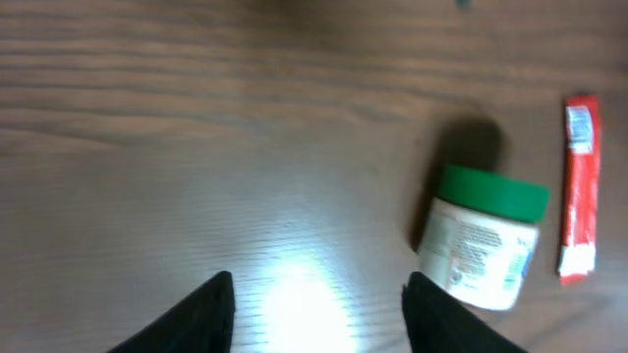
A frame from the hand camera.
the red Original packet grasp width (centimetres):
3
